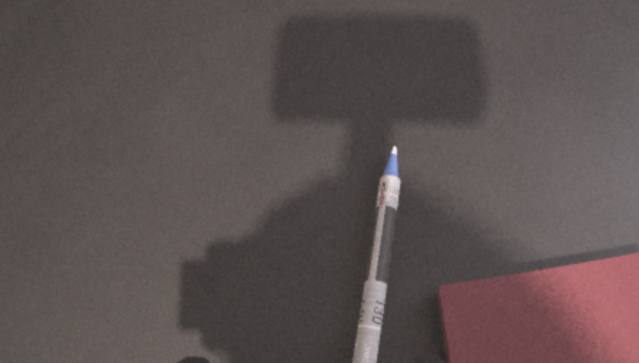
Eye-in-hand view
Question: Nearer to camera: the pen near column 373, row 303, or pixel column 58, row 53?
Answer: The pen near column 373, row 303 is closer.

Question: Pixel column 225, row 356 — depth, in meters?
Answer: Depth: 0.156 m.

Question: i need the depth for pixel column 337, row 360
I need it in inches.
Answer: That's 5.9 in.

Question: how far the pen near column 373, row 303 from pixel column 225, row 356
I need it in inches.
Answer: My estimate is 2.3 in.

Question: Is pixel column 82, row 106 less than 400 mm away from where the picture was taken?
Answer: yes

